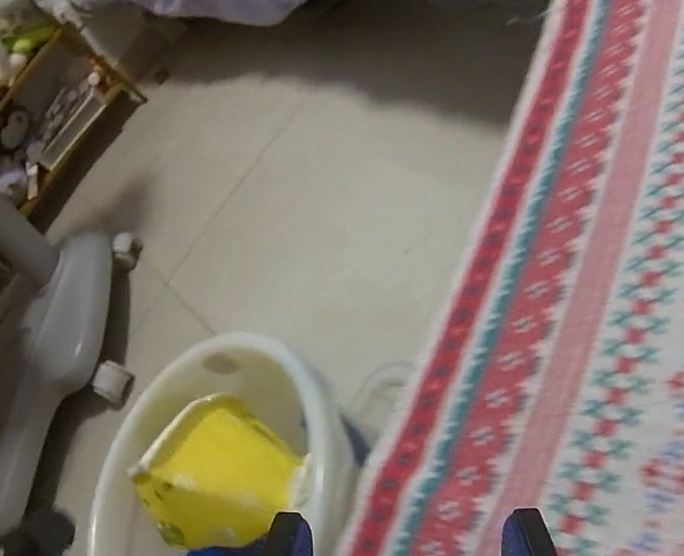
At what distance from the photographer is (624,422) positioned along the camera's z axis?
165 mm

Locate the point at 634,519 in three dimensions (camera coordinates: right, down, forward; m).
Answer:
(0.090, 0.073, 0.146)

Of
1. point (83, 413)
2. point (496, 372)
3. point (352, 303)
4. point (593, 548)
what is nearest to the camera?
point (593, 548)

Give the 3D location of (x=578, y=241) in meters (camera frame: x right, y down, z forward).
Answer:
(0.095, -0.016, 0.215)

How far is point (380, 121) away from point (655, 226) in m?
0.794

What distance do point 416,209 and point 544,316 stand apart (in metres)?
0.583

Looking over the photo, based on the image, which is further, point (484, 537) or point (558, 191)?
point (558, 191)

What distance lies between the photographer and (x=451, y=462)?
19.6 centimetres

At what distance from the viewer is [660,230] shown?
0.195 meters

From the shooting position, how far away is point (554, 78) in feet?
0.904

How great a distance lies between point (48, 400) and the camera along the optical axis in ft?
2.996

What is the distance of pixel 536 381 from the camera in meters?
0.194

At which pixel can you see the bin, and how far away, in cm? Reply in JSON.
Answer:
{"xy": [314, 398], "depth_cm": 25.5}

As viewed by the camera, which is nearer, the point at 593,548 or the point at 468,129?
the point at 593,548

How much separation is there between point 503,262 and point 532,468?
90mm

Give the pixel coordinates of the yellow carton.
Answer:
[221,475]

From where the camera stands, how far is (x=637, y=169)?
0.706ft

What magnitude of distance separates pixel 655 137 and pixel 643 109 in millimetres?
21

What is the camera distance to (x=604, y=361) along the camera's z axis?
181mm
